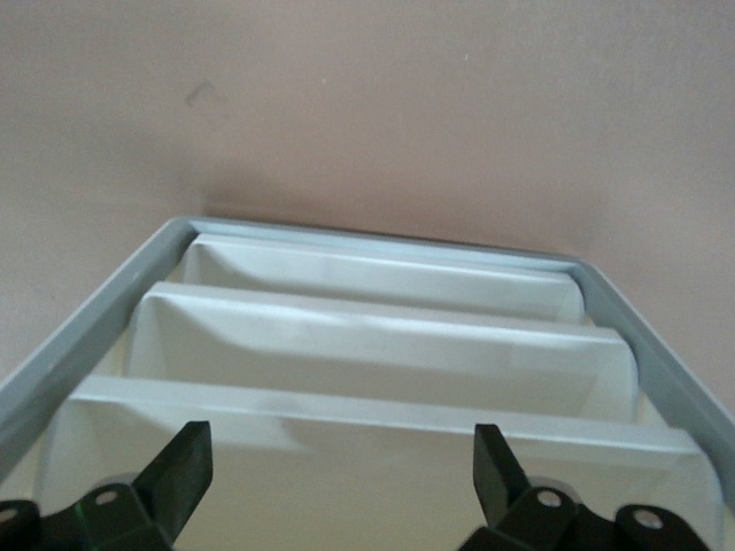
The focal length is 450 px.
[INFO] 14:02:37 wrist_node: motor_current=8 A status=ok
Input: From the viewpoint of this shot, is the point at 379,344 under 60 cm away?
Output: Yep.
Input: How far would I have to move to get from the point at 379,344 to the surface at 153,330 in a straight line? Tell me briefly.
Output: Close to 11.5 cm.
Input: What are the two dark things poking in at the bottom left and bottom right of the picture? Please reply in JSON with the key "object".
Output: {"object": "black gripper fingers"}
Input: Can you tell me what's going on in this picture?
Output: Two black gripper fingers are in front of a grey-framed plastic unit with white sections stacked like drawers, against a plain brownish-pink surface.
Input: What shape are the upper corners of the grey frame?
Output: The upper corners of the grey frame are rounded.
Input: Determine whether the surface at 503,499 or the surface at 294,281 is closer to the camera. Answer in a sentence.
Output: The surface at 503,499 is closer.
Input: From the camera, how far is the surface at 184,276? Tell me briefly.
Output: Estimated at 26.4 cm.
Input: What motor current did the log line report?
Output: The log line reported a motor current of 8 A.
